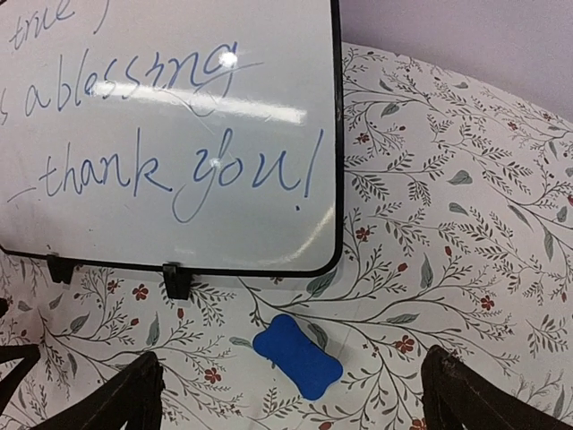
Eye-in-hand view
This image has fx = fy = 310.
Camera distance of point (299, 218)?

Maybe 0.217 m.

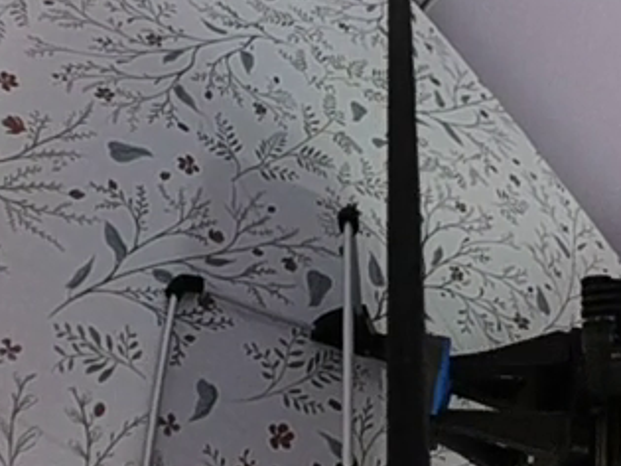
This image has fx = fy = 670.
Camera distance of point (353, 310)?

Maybe 0.468 m.

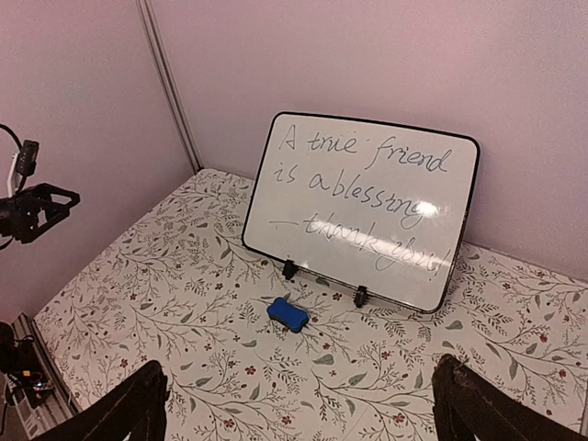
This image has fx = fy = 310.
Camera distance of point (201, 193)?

Maybe 0.873 m.

